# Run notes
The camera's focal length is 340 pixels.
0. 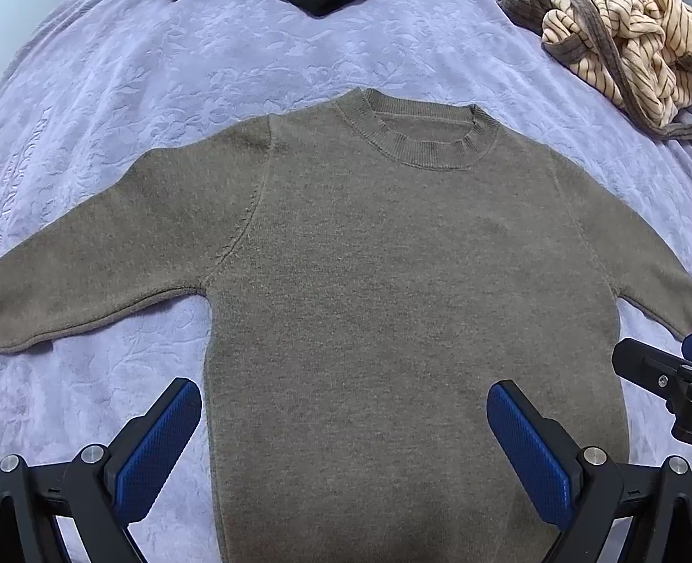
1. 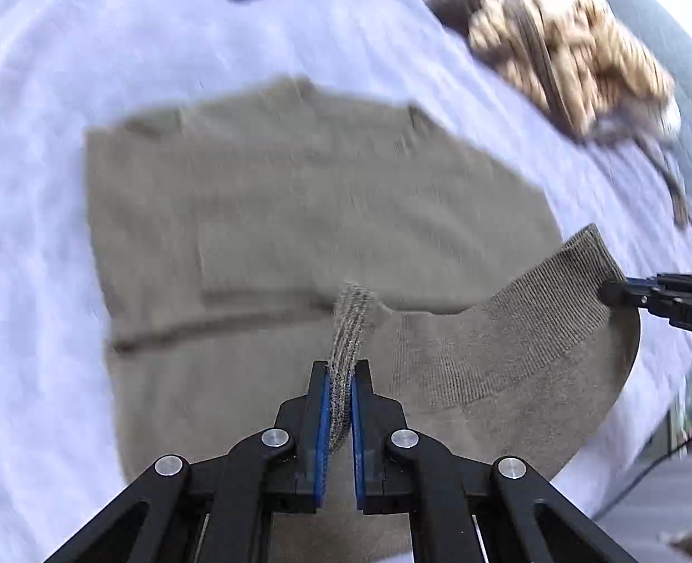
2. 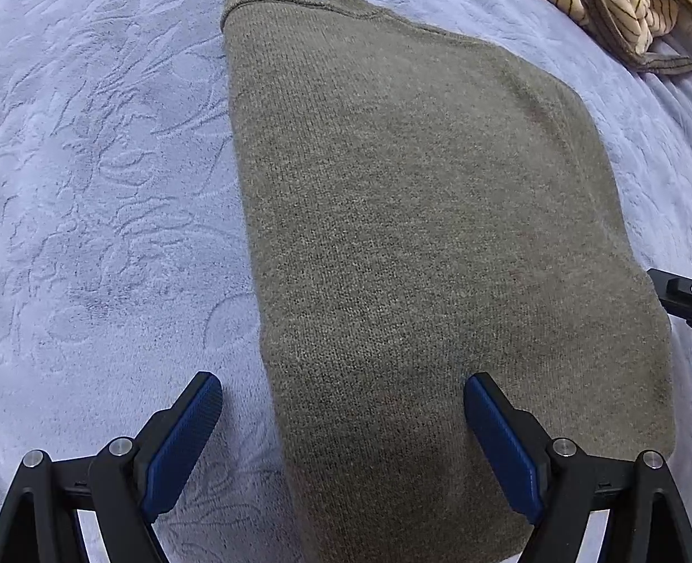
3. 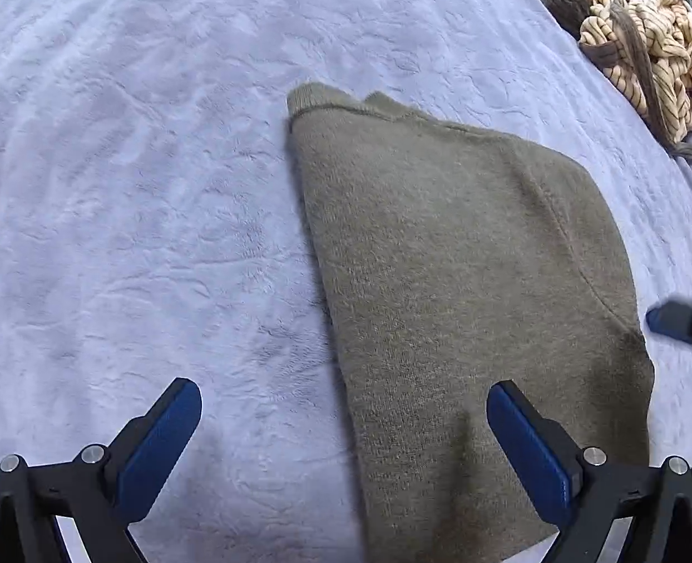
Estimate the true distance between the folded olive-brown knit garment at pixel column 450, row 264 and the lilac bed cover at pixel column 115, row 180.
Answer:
around 7.9 in
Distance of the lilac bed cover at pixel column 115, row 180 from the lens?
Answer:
around 6.7 in
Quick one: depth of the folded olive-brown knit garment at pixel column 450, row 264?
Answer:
around 6.9 in
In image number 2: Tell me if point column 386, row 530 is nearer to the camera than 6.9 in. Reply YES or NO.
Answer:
YES
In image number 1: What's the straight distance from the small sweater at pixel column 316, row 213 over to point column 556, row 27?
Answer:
around 22.9 in
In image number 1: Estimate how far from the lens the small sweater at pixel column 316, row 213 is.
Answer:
around 10.2 in
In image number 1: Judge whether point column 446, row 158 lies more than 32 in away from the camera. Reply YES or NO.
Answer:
NO
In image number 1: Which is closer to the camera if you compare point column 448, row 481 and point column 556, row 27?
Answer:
point column 448, row 481
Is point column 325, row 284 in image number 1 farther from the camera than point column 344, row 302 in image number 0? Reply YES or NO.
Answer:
NO
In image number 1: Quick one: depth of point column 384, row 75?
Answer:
around 14.0 in
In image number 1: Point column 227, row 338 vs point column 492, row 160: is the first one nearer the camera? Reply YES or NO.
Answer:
YES
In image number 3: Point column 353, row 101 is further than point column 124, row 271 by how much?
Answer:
around 2.2 in
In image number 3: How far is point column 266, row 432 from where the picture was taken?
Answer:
around 6.0 in
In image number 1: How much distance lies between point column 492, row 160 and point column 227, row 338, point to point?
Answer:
around 14.3 in
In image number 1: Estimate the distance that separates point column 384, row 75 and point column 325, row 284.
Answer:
around 11.0 in
